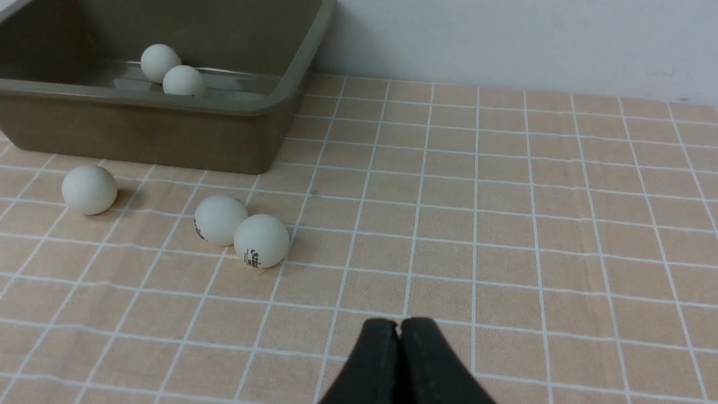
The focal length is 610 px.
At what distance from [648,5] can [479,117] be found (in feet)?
0.599

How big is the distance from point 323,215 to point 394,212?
5.9 cm

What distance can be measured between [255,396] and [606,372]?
0.734ft

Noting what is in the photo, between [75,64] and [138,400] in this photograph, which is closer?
[138,400]

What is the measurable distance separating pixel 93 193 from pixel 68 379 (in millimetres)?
154

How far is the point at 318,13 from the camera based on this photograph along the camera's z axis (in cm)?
58.3

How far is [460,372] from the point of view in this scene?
0.300 feet

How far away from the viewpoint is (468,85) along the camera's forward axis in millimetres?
651

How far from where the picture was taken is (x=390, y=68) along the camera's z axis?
2.174 feet

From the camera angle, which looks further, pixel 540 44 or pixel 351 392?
pixel 540 44

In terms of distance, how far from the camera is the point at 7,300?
0.448m

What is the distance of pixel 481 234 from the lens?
0.483 m

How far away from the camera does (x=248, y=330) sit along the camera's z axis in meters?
0.421

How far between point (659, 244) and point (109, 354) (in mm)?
408

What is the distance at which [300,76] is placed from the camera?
1.636 feet

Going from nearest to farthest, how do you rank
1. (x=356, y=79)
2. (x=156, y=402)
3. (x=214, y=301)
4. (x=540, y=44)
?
(x=156, y=402)
(x=214, y=301)
(x=540, y=44)
(x=356, y=79)

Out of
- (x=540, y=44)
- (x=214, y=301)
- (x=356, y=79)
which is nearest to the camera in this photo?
(x=214, y=301)

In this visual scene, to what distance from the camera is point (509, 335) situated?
1.347 feet

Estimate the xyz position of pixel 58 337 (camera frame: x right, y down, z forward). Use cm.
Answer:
(-20.4, 9.2, 42.3)

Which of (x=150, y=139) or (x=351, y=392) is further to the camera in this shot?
(x=150, y=139)

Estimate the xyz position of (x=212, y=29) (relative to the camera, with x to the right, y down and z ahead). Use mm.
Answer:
(-153, -181, 647)

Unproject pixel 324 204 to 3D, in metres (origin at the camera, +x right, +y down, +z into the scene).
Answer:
(-0.029, 0.002, 0.514)

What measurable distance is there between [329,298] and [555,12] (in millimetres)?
358
